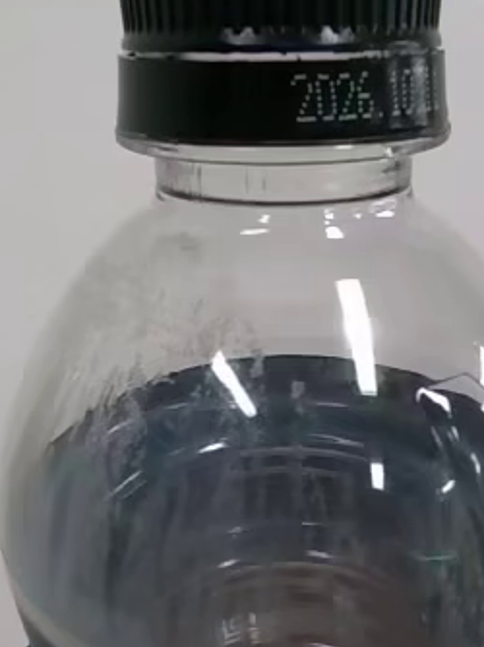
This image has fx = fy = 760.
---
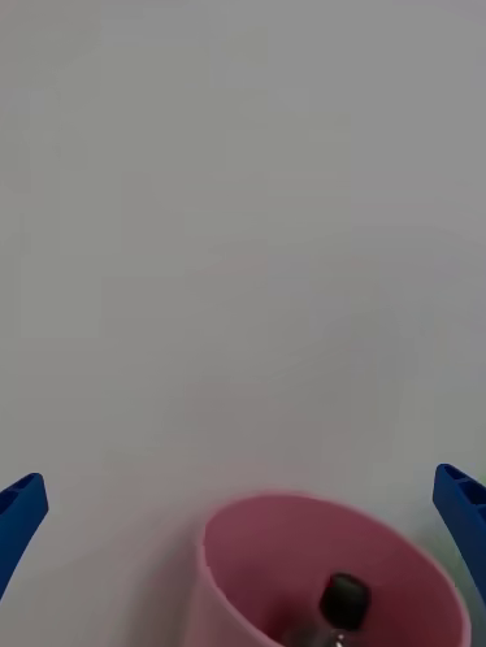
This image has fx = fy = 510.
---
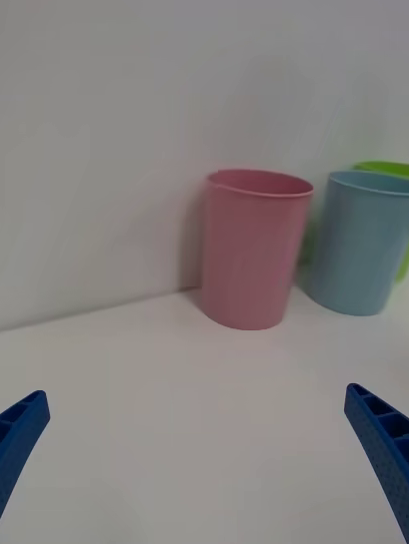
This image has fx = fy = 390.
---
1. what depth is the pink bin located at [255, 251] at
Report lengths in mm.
566 millimetres
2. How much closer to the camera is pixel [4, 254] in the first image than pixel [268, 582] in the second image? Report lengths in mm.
85 millimetres
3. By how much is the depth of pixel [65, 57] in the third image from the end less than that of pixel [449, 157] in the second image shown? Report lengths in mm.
97 millimetres
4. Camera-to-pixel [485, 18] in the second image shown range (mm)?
371 millimetres
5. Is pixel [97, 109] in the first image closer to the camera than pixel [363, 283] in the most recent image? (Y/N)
Y
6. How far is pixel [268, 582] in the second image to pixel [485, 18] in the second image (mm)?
444 millimetres
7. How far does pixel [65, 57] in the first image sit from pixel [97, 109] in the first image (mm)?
21 millimetres
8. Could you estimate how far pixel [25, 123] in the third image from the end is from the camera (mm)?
289 millimetres
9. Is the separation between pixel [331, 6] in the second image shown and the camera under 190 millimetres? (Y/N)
N
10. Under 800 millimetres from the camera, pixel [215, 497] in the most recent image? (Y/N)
Y
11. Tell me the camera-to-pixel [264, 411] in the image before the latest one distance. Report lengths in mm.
369 millimetres
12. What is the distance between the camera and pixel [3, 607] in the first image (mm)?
321 millimetres
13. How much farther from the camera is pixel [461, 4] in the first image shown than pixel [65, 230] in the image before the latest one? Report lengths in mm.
89 millimetres
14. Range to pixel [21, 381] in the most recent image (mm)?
484 millimetres
